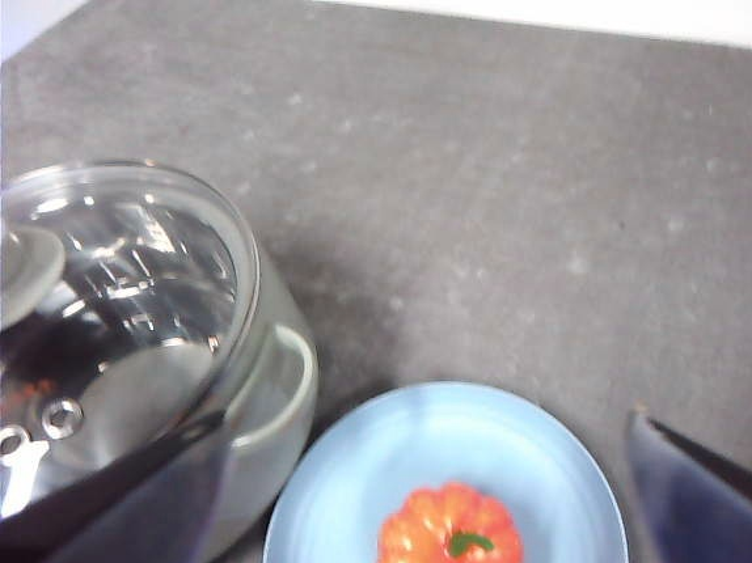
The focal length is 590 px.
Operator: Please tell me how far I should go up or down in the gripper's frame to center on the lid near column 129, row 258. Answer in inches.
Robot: down 1.5
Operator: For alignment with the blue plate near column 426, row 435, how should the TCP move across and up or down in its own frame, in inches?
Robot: left 0.1 and down 5.7
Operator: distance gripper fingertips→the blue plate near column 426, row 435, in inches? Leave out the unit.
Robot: 10.3
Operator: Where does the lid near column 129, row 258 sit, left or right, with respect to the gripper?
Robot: left
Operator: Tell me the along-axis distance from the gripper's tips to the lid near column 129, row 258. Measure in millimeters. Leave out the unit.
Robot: 267
